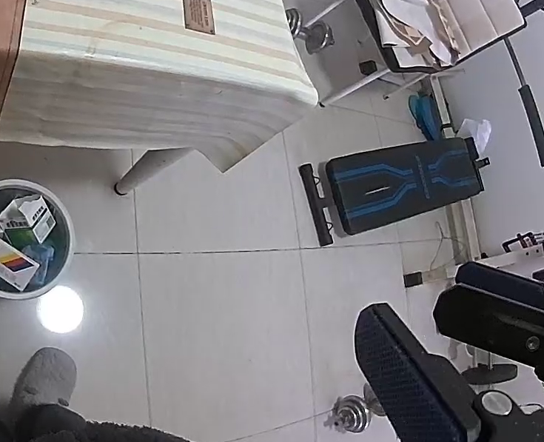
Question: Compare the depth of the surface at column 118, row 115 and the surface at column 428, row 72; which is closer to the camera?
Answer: The surface at column 118, row 115.

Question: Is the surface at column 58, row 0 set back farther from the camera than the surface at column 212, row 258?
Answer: Nope.

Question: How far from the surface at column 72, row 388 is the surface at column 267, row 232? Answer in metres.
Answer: 0.79 metres.

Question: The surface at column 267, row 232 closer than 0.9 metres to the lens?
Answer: Nope.

